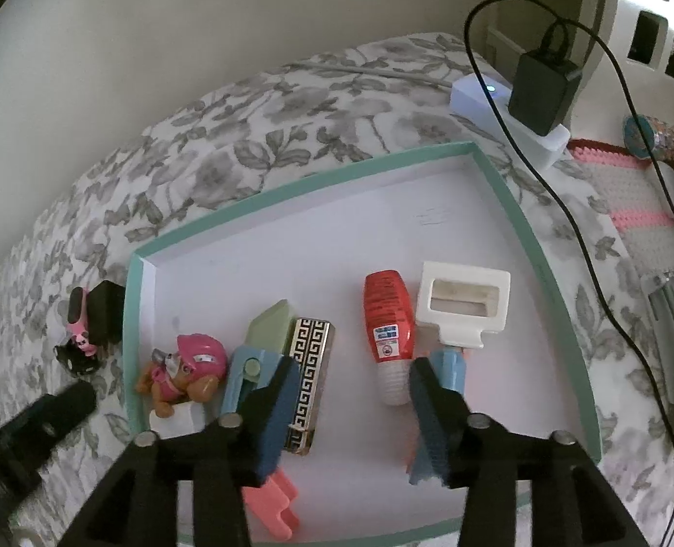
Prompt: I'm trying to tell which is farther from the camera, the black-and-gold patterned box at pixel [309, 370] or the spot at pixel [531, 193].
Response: the spot at pixel [531, 193]

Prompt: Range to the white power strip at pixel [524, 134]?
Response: about 0.191 m

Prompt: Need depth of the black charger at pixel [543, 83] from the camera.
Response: about 0.144 m

